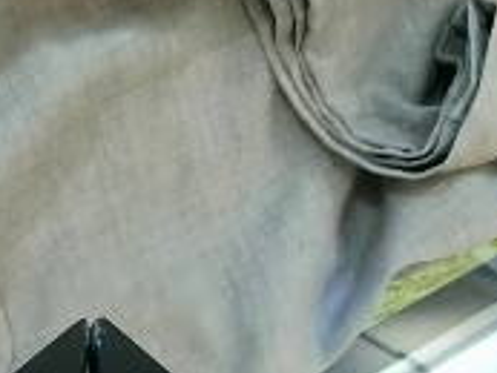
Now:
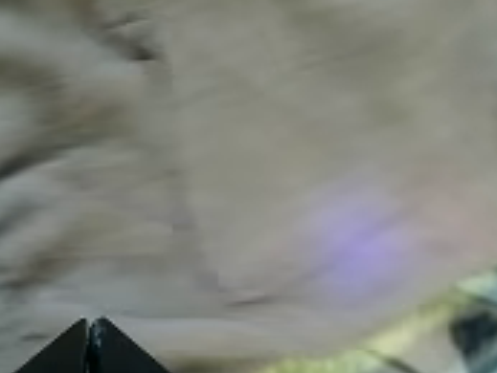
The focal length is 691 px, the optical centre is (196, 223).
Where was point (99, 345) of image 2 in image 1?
on the gripper
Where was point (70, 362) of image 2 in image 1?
on the gripper
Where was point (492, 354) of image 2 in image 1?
out of view
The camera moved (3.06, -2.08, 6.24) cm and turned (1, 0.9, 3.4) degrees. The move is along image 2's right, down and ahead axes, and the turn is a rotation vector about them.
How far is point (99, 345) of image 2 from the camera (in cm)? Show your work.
In image 1: it moves with the camera, so can't triangulate
Estimated depth ≈ 14.3 cm
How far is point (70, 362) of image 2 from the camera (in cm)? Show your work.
In image 1: it moves with the camera, so can't triangulate
Estimated depth ≈ 13.3 cm
